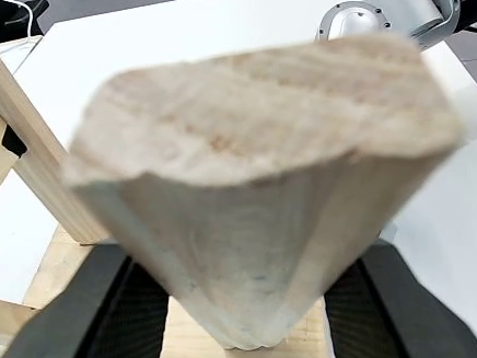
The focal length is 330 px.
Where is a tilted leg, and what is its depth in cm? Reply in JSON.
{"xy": [263, 174], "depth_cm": 4.1}
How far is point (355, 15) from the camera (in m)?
0.262
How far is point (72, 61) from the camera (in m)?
0.533
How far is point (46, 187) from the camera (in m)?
0.243
